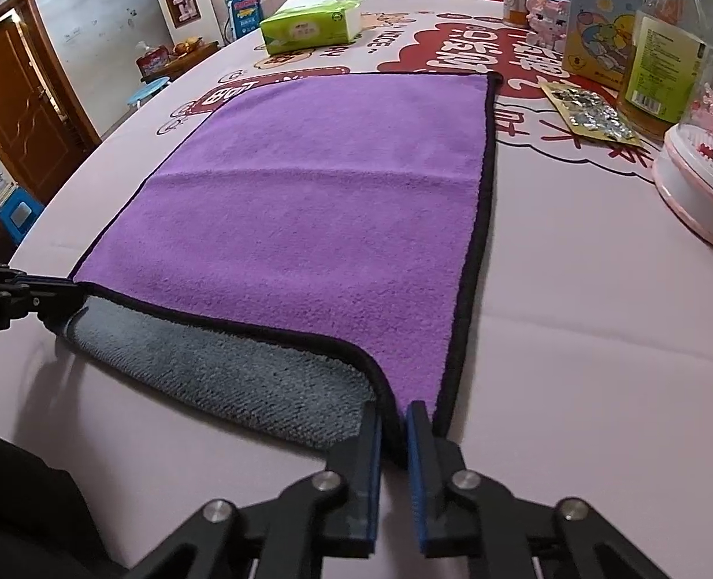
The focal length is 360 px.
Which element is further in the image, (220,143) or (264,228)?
(220,143)

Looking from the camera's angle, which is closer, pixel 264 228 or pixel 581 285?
pixel 581 285

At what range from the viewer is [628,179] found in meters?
0.195

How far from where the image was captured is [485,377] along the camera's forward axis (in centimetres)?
13.8

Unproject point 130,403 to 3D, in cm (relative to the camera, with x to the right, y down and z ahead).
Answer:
(-12.7, 5.9, 15.9)

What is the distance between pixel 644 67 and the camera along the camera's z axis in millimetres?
182

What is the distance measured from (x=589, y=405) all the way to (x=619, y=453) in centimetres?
2.6

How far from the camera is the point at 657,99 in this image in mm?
191

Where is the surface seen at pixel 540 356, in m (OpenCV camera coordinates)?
(0.080, 0.029, 0.138)

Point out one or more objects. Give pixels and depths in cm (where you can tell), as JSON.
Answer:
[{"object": "foil sachet", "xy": [591, 114], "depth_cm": 23.3}, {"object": "towel", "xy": [322, 199], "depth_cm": 21.1}, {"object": "blue carton", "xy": [605, 8]}]

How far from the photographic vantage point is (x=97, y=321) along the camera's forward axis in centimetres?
18.6

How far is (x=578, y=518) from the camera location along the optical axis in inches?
2.05

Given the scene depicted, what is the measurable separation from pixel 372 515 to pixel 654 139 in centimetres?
36.8

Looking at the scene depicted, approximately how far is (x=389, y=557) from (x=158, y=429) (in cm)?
12.5

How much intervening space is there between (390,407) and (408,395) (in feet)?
0.040

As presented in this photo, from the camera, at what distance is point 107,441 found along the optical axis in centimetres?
14.8

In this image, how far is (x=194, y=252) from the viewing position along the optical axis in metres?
0.206

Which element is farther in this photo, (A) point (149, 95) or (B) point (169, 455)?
(A) point (149, 95)
